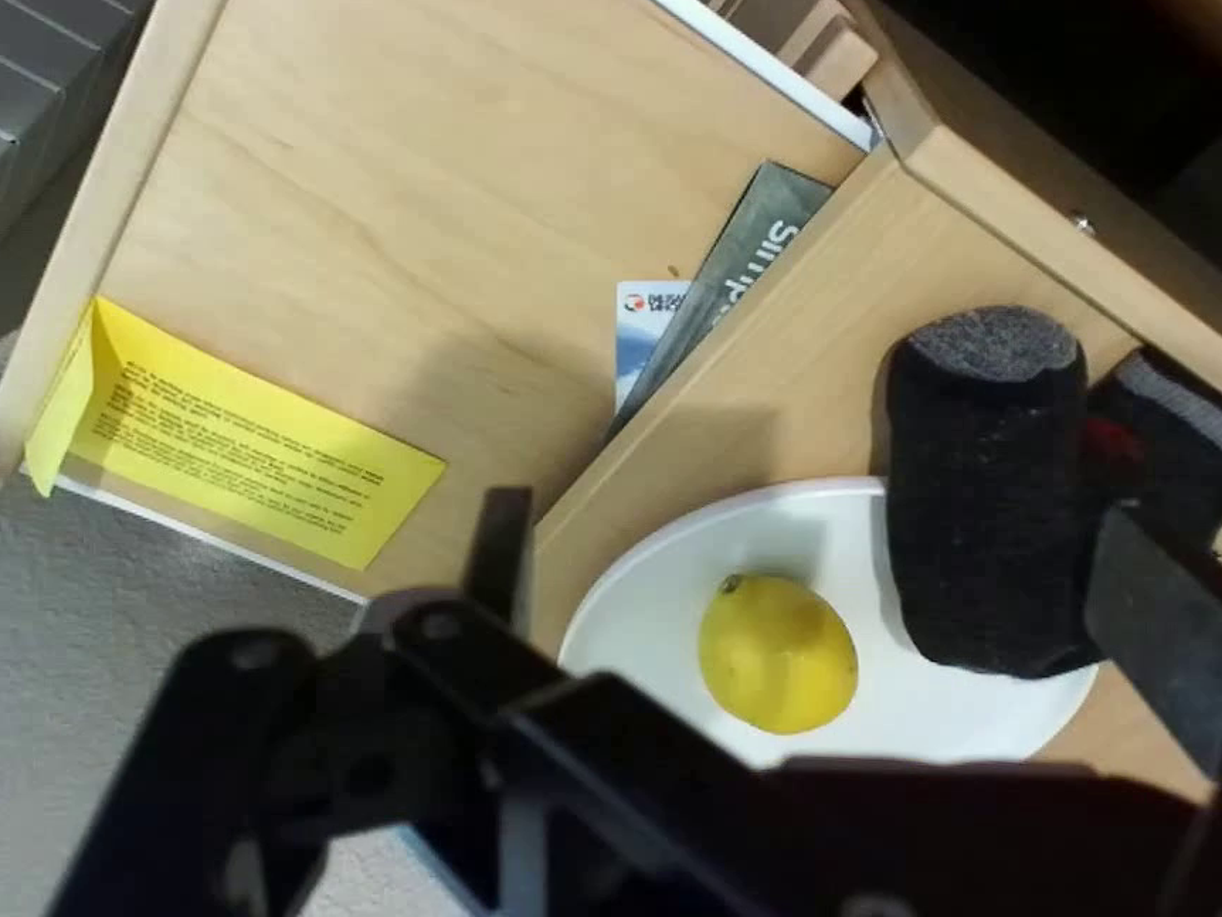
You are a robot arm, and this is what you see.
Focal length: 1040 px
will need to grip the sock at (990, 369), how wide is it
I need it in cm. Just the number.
7.4
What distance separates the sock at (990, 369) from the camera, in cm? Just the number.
39.4
